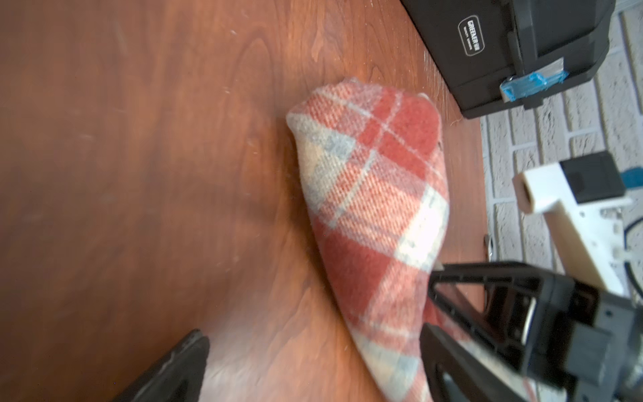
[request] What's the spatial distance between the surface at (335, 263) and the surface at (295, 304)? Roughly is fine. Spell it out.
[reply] Four centimetres
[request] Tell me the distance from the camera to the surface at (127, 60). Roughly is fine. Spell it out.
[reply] Nine centimetres
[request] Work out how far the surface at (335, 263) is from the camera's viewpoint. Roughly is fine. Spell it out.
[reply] Thirteen centimetres
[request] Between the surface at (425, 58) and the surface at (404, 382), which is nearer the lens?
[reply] The surface at (404, 382)
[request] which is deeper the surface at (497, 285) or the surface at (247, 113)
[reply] The surface at (497, 285)
